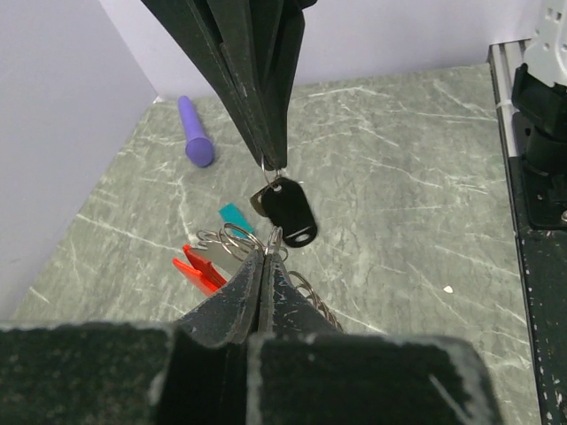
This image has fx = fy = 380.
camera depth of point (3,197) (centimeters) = 58.8
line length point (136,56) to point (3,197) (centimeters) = 42.3
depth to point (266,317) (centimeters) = 8.4
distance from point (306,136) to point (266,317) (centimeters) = 59.4
